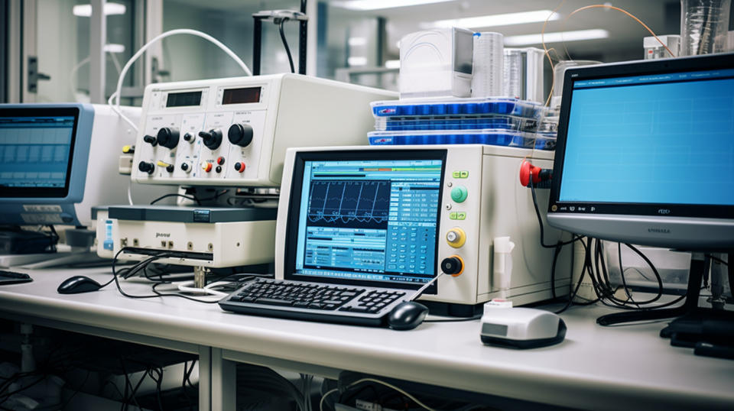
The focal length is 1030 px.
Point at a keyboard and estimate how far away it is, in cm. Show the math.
Location: (316, 302)
Endpoints: (219, 302), (407, 299)
Apparent size = √((407 − 219)² + (302 − 299)²) = 188 px
Actual size ≈ 38.6 cm
Distance = focal length × actual size ÷ apparent size = 1030 × 38.6 ÷ 188 = 211.5 cm
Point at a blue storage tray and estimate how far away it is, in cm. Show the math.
Location: (457, 107)
Endpoints: (371, 107), (541, 107)
Apparent size = 541 − 371 = 170 px
Actual size ≈ 38.4 cm
Distance = focal length × actual size ÷ apparent size = 1030 × 38.4 ÷ 170 = 232.7 cm
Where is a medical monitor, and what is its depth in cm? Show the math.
Location: (365, 217)
Endpoints: (287, 232), (440, 205)
Apparent size = √((440 − 287)² + (232 − 205)²) = 155 px
Actual size ≈ 34.5 cm
Distance = focal length × actual size ÷ apparent size = 1030 × 34.5 ÷ 155 = 229.3 cm
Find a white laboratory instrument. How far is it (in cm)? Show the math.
Location: (417, 220)
Endpoints: (280, 206), (560, 236)
Apparent size = √((560 − 280)² + (236 − 206)²) = 282 px
Actual size ≈ 61.3 cm
Distance = focal length × actual size ÷ apparent size = 1030 × 61.3 ÷ 282 = 223.9 cm
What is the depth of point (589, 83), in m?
2.182
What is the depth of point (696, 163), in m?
2.039
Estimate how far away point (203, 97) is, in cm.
264.1
